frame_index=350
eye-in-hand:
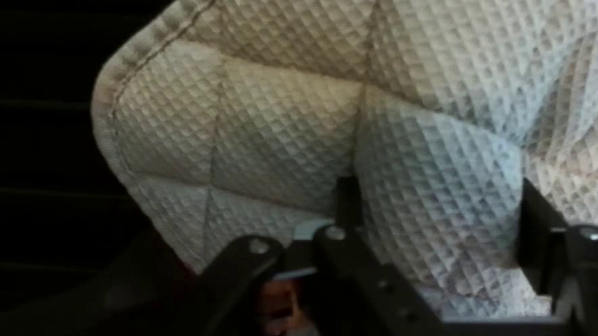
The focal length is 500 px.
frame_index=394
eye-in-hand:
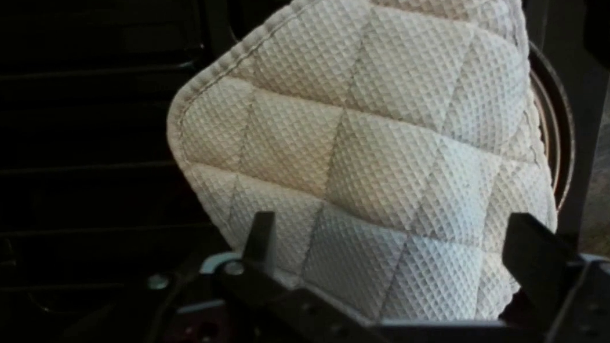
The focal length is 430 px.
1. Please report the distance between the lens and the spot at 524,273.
About 14.4 cm
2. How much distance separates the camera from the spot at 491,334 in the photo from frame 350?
About 9.1 cm
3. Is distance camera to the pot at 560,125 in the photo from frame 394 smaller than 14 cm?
No
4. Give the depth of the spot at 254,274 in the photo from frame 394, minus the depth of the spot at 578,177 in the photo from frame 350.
-4.4 cm
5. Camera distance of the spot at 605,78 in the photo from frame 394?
About 31.1 cm
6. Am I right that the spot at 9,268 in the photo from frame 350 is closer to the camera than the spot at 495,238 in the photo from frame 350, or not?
No
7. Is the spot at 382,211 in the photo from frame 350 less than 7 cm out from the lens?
No
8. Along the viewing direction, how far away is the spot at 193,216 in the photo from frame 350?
About 18.0 cm
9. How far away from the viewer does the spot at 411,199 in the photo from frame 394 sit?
About 20.4 cm
